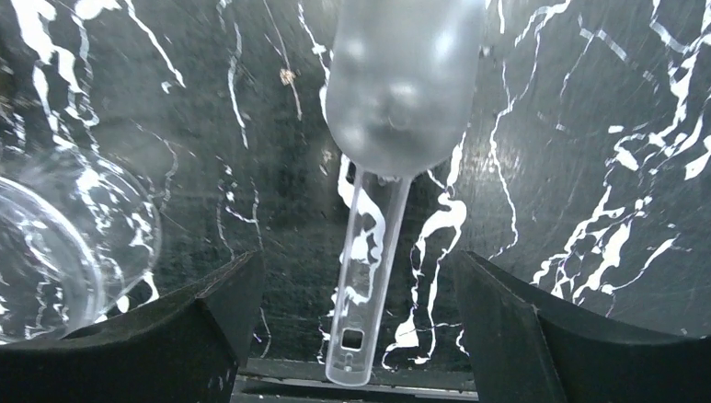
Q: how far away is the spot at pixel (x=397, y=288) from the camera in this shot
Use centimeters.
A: around 21.6 centimeters
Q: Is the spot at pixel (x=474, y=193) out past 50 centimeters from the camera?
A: no
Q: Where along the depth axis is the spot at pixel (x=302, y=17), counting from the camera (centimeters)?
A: around 17.2 centimeters
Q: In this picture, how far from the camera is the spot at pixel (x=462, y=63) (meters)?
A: around 0.166 meters
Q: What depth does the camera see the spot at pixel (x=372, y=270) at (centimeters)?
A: around 21.3 centimeters
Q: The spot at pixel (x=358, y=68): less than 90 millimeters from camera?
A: no
